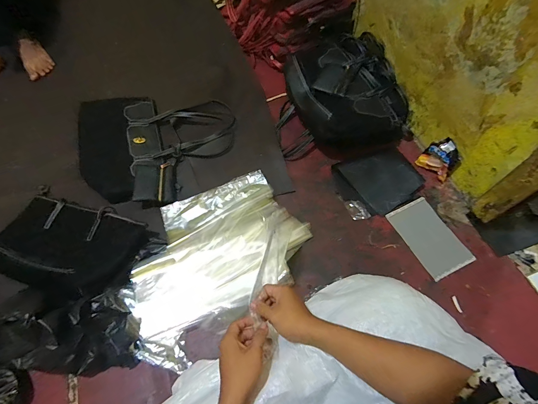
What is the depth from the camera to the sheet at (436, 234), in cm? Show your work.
Edge pixels: (405, 204), (456, 271)
Actual size across the view: about 21.5 cm
Size in pixels = sqrt((456 - 405)^2 + (271 - 204)^2) = 84 px
Focal length: about 290 px
Depth = focal length * actual size / size in pixels = 290 * 21.5 / 84 = 74.2 cm
